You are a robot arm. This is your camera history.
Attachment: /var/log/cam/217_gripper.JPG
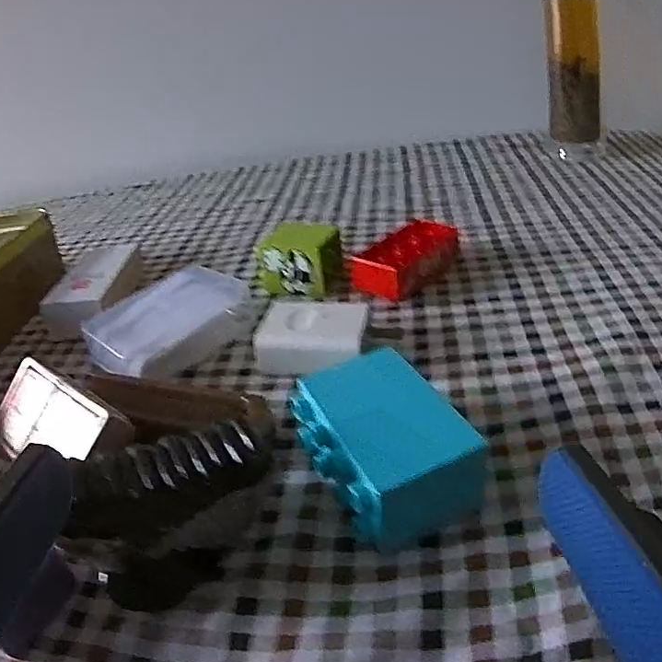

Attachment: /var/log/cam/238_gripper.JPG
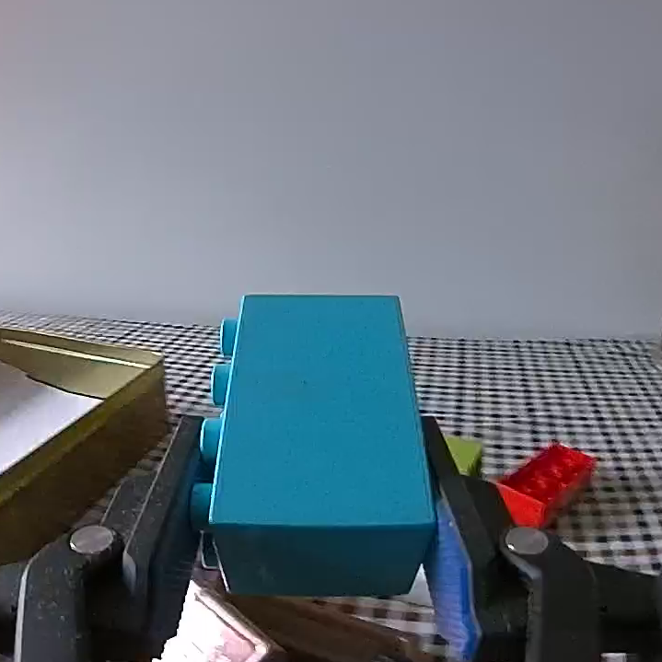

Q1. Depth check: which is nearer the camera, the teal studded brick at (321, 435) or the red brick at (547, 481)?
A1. teal studded brick

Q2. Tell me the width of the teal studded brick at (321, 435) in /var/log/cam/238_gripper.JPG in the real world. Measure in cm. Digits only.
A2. 3.7

